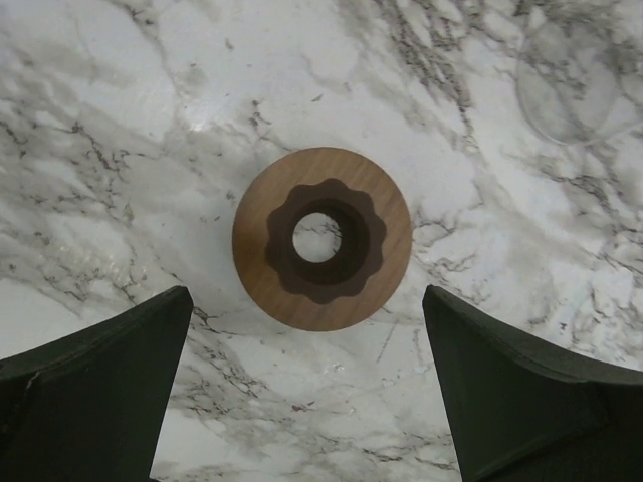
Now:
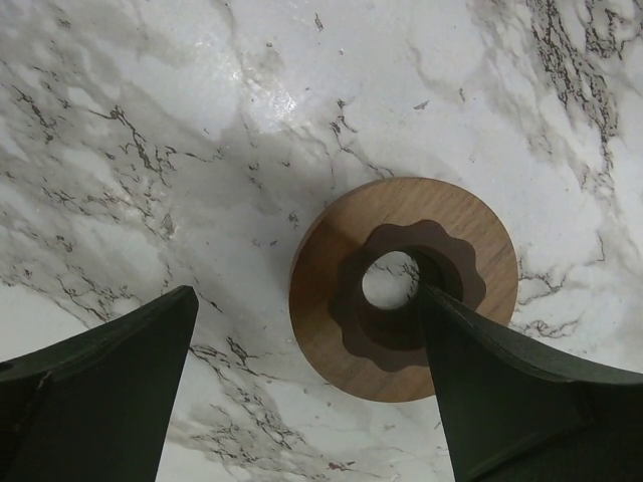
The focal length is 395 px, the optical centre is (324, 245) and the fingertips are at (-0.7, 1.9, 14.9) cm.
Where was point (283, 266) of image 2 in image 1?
[227, 236]
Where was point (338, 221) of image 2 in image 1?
[261, 189]
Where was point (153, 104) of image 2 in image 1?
[106, 118]
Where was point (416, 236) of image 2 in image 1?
[324, 191]
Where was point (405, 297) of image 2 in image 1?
[331, 251]
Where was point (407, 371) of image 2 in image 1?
[336, 302]
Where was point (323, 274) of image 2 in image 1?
[255, 231]
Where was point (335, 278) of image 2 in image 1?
[265, 232]
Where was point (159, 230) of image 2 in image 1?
[121, 218]
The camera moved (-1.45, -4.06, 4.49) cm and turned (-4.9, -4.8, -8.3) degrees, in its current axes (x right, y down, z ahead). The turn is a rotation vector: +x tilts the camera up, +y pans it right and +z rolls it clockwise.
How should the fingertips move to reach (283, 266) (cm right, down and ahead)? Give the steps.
Match in image 1: (227, 236)
Lens distortion: small
With the camera's turn undone = (227, 236) rotated by (4.9, 4.8, 8.3) degrees = (266, 191)
Disparity in y = 191 - 266 = -75 px
Pixels from centre = 191 - 245 = -54 px
Depth = (focal length * move down - pixels from centre * move ahead) / disparity = (395 * (-4.06) - (-54) * 4.49) / (-75) = (-1603.7 - (-242.46)) / (-75) = -1361.24 / (-75) = 18.1 cm
Right of the camera = (x - centre x) * depth / focal length = (283 - 324) * 18.1 / 395 = -1.9 cm
Down from the camera = (y - centre y) * depth / focal length = (266 - 245) * 18.1 / 395 = 1.0 cm
From the fingertips = (right, down, depth) - fingertips = (-1.9, 1.0, 18.1) - (-0.7, 1.9, 14.9) = (-1.2, -0.9, 3.2) cm
Is that point where the fingertips would close? no
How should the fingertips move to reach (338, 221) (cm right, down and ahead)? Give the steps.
Match in image 1: (261, 189)
Lens distortion: small
With the camera's turn undone = (261, 189) rotated by (4.9, 4.8, 8.3) degrees = (305, 149)
Disparity in y = 149 - 221 = -72 px
Pixels from centre = 149 - 245 = -96 px
Depth = (focal length * move down - pixels from centre * move ahead) / disparity = (395 * (-4.06) - (-96) * 4.49) / (-72) = (-1603.7 - (-431.04)) / (-72) = -1172.66 / (-72) = 16.3 cm
Right of the camera = (x - centre x) * depth / focal length = (338 - 324) * 16.3 / 395 = 0.6 cm
Down from the camera = (y - centre y) * depth / focal length = (221 - 245) * 16.3 / 395 = -1.0 cm
From the fingertips = (right, down, depth) - fingertips = (0.6, -1.0, 16.3) - (-0.7, 1.9, 14.9) = (1.3, -2.9, 1.4) cm
Is that point where the fingertips would close? no
